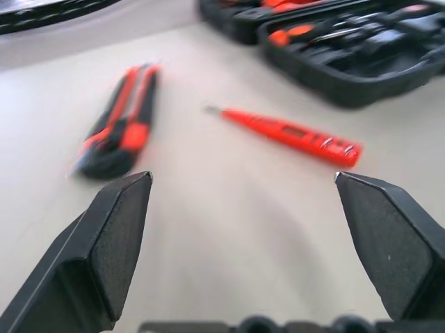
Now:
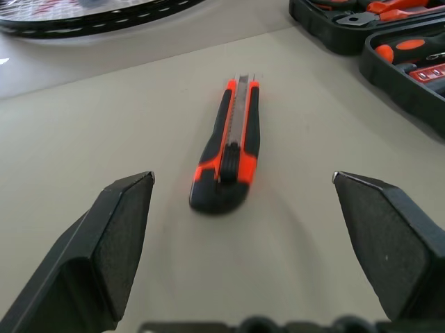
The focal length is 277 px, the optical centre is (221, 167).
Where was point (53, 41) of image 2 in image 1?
out of view
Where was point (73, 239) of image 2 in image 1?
on the gripper
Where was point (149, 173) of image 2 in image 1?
on the gripper
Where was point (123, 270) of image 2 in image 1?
on the gripper
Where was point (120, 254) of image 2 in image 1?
on the gripper
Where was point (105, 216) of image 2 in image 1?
on the gripper
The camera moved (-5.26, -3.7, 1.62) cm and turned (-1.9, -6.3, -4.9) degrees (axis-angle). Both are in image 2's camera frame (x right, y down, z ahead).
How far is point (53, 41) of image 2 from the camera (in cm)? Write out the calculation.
Same point in image 1: out of view, so can't triangulate
Estimated depth ≈ 27.3 cm
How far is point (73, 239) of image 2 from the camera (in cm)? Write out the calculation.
Same point in image 1: it moves with the camera, so can't triangulate
Estimated depth ≈ 6.1 cm
